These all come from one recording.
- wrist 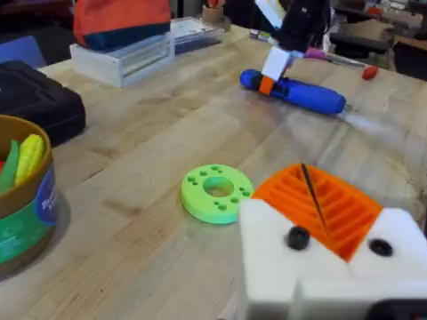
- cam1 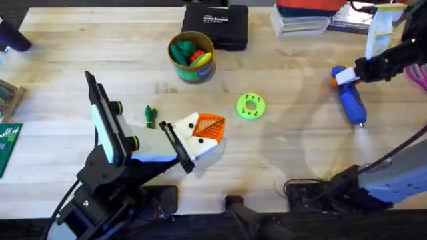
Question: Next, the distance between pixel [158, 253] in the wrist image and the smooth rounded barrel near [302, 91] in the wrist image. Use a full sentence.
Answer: Between pixel [158, 253] in the wrist image and the smooth rounded barrel near [302, 91] in the wrist image, the distance is 0.405 meters.

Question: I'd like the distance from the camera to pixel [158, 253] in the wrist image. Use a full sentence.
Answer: The estimated depth of pixel [158, 253] in the wrist image from the camera is 0.330 meters.

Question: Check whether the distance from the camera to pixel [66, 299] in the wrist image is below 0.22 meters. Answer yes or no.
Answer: no

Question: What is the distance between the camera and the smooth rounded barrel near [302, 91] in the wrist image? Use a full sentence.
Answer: From where the picture was taken, the smooth rounded barrel near [302, 91] in the wrist image is about 0.590 meters away.

